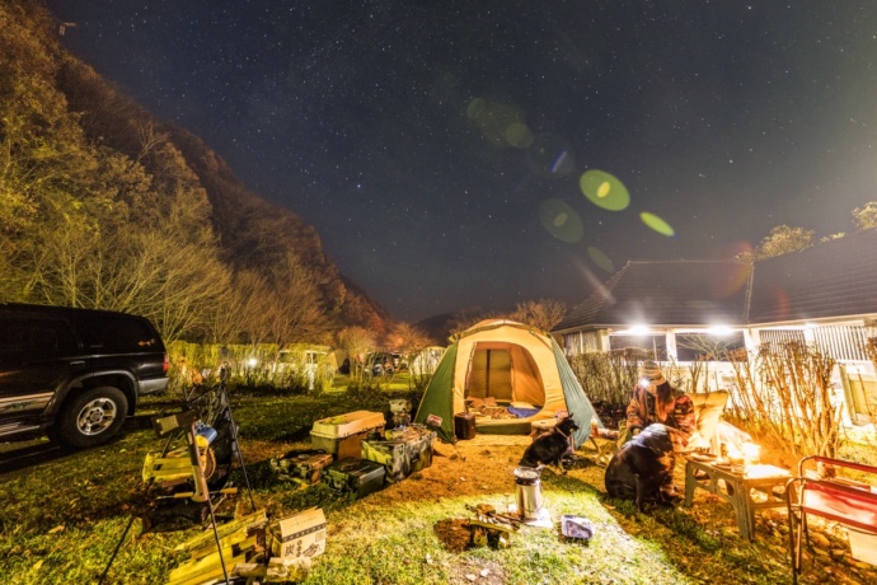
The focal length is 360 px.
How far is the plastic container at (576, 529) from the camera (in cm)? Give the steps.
Edge pixels: (559, 528), (593, 528)
Real size ≈ 32.6 cm
Apparent size = 593 − 559 = 34 px
Distance = focal length × real size ÷ apparent size = 360 × 32.6 ÷ 34 = 345.2 cm
